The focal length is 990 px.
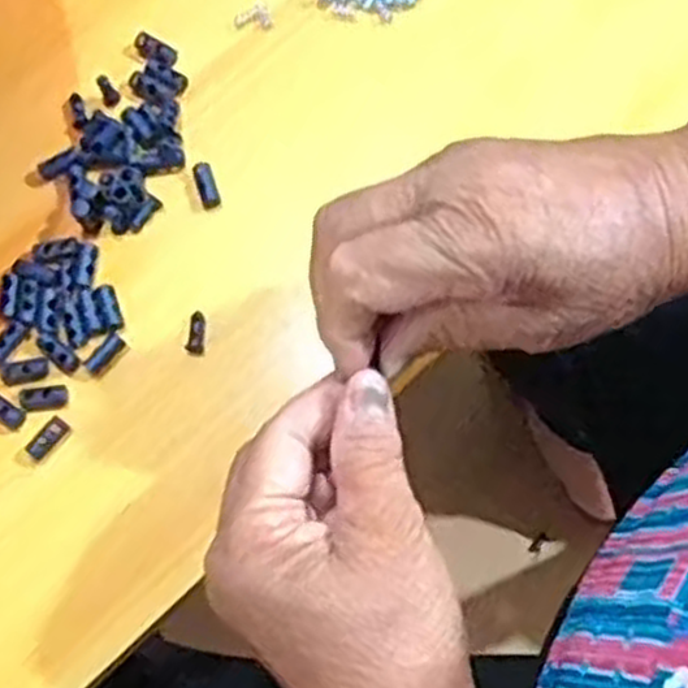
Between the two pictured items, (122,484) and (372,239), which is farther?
(122,484)

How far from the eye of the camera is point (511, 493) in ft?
2.796

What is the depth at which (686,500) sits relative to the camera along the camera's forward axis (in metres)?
0.327

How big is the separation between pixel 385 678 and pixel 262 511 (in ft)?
0.210

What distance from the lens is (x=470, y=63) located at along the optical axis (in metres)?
0.437

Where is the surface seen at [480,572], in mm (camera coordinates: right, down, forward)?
(120, 202, 863)

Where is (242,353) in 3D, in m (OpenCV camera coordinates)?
(-0.041, 0.004, 0.404)

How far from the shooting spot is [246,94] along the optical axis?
1.417 ft

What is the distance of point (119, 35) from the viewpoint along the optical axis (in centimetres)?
44.4

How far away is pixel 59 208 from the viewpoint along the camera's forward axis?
0.424 meters

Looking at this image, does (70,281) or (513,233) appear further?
(70,281)

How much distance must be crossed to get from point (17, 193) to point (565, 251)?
0.249m

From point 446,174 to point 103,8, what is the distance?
0.227 meters

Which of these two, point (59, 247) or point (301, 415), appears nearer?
point (301, 415)

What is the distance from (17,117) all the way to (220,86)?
0.089m

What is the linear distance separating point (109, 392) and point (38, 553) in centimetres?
6.9

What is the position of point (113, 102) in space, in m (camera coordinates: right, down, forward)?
(-0.098, -0.103, 0.432)

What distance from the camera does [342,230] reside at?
1.007 ft

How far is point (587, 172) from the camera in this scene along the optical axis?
0.988ft

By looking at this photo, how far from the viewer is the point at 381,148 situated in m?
0.426

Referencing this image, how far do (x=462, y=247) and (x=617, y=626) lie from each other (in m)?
0.130

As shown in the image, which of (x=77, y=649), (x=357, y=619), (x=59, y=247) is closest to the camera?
(x=357, y=619)

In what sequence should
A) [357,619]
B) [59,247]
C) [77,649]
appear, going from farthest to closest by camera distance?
1. [59,247]
2. [77,649]
3. [357,619]
